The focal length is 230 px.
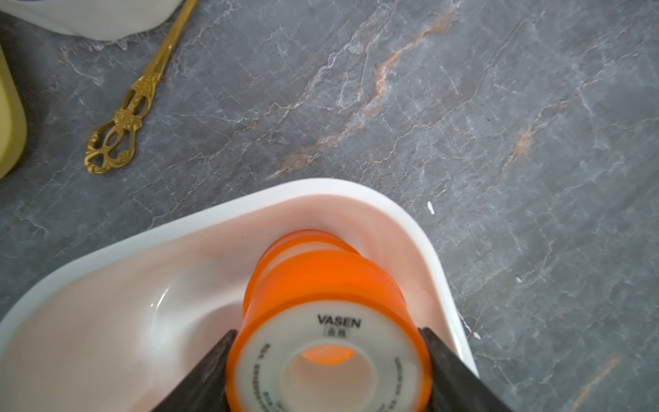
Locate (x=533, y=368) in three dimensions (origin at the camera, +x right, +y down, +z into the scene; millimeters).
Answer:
(149, 108, 166)

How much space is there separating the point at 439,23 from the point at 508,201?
12.9 centimetres

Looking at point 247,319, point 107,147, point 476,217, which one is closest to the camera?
point 247,319

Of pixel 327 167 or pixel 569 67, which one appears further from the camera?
pixel 569 67

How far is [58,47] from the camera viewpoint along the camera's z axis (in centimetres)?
13.4

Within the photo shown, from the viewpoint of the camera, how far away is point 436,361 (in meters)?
0.07

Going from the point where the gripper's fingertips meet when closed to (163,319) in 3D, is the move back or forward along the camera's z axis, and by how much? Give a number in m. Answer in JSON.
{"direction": "forward", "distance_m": 0.037}

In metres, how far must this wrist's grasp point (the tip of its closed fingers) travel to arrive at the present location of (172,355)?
0.10

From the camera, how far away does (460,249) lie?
161 mm

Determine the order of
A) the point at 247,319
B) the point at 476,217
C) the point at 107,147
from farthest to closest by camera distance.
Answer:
the point at 476,217 → the point at 107,147 → the point at 247,319

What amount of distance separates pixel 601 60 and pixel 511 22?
7.9 centimetres

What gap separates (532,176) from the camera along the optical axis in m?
0.17

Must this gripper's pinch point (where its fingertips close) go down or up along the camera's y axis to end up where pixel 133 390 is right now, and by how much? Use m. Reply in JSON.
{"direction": "down", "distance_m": 0.036}

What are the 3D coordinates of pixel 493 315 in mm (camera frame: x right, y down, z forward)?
(118, 71, 163)

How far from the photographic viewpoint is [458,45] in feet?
0.54

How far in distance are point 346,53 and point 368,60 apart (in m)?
0.02

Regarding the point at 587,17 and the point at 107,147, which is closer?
the point at 107,147

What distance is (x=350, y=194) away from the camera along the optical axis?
0.284 ft

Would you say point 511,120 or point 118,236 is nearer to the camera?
point 118,236

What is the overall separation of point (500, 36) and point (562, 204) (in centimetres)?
12.5

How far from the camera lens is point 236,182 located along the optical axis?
14.5 cm

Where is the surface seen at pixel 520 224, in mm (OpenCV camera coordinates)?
(141, 11, 167)

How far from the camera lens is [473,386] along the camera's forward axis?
62 mm

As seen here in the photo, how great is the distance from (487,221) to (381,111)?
0.10 meters

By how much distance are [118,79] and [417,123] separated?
190 mm

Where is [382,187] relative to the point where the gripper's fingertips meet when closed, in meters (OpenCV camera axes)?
(0.038, -0.064, 0.061)

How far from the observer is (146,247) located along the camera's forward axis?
0.260 ft
